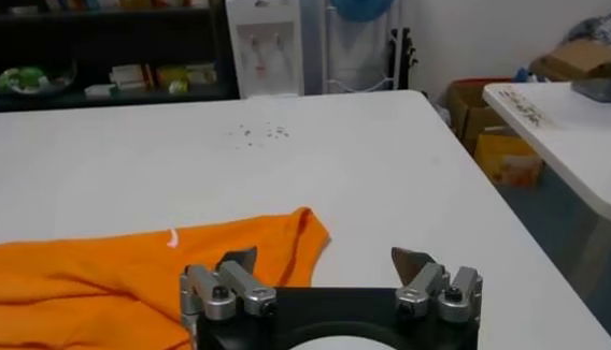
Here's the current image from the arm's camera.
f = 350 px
Query: Along the viewing direction, how far away is the spot at (68, 62)?
Result: The range from the camera to the spot at (68, 62) is 6.1 ft.
Query: Say which is nearer to the lens: the spot at (410, 67) or the spot at (579, 120).
Result: When the spot at (410, 67) and the spot at (579, 120) are compared by distance to the camera, the closer is the spot at (579, 120).
Query: whether the spot at (244, 57) is farther from the viewer than the spot at (144, 162)
(yes/no)
Result: Yes
Query: Estimate the camera's range to the spot at (228, 99).
Result: Judging by eye, the spot at (228, 99) is 5.7 ft from the camera.
Query: What's the distance to the spot at (576, 181) from the camera position?
Result: Looking through the camera, the spot at (576, 181) is about 1.2 ft away.
